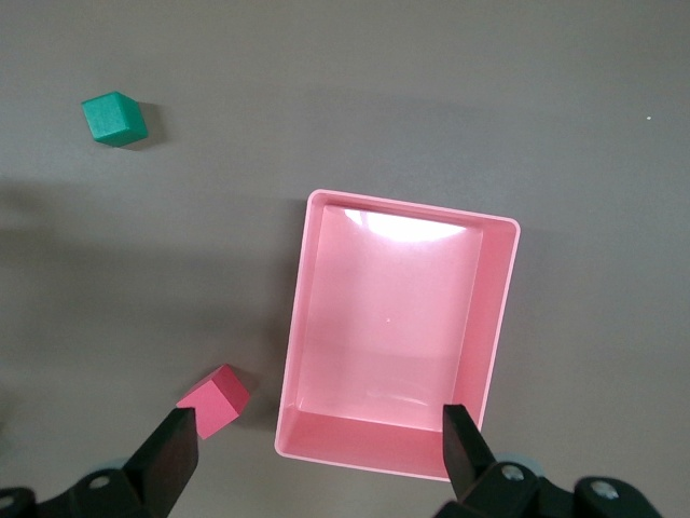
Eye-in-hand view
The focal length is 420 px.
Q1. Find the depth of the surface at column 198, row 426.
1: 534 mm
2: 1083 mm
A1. 1

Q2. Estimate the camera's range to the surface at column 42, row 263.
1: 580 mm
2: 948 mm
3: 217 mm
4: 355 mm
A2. 1

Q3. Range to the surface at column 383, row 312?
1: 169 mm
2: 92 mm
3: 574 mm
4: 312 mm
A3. 3

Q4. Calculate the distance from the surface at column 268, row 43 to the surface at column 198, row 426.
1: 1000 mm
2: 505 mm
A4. 2

